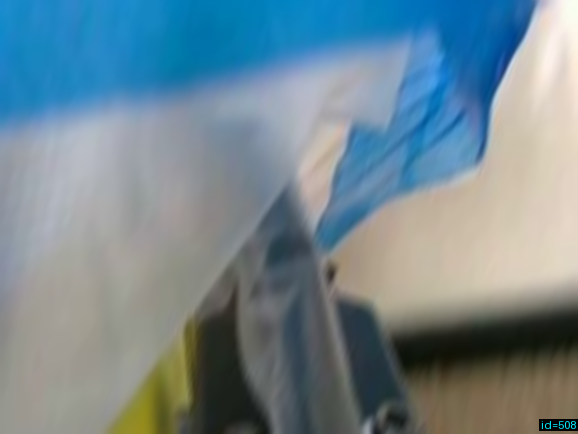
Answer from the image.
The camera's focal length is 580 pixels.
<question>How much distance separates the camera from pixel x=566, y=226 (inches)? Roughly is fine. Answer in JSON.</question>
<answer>{"estimate_in": 17}</answer>
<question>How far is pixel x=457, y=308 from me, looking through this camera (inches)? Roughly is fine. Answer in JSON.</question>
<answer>{"estimate_in": 19}</answer>
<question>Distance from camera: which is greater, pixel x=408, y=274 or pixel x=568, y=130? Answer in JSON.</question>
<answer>{"estimate": "pixel x=408, y=274"}</answer>
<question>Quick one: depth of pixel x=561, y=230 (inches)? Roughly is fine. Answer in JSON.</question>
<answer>{"estimate_in": 17}</answer>
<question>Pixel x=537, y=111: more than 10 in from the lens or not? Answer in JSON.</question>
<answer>{"estimate": true}</answer>
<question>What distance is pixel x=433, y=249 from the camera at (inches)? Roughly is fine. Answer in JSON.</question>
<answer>{"estimate_in": 18}</answer>
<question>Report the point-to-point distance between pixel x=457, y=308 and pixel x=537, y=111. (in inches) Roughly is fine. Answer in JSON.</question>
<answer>{"estimate_in": 5}</answer>
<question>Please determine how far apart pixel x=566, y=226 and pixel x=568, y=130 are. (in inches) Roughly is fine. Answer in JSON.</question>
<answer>{"estimate_in": 2}</answer>
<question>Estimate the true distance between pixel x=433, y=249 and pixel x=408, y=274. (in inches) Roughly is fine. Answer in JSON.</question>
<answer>{"estimate_in": 1}</answer>
